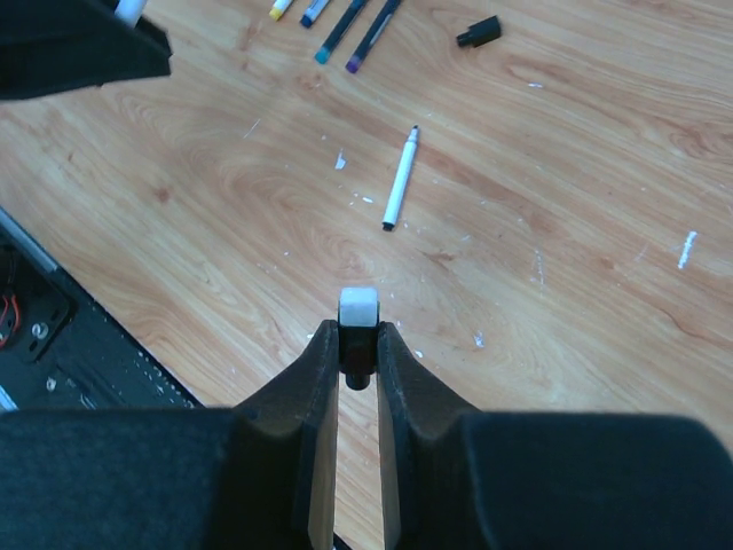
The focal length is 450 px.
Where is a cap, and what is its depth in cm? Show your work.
Location: (487, 29)
Endpoints: (457, 42), (499, 25)
Size in the image = √((499 - 457)² + (42 - 25)²) = 45 px
Physical size ≈ 3.3 cm
Distance from the camera = focal length · physical size / size in the image = 450 · 3.3 / 45 = 33.0 cm
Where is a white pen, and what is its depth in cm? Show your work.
Location: (410, 146)
Endpoints: (386, 231), (416, 126)
Size in the image = √((416 - 386)² + (231 - 126)²) = 109 px
Physical size ≈ 8.6 cm
Distance from the camera = focal length · physical size / size in the image = 450 · 8.6 / 109 = 35.5 cm
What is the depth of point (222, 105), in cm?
41.1
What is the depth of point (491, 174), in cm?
32.9
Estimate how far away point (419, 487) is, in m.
0.053
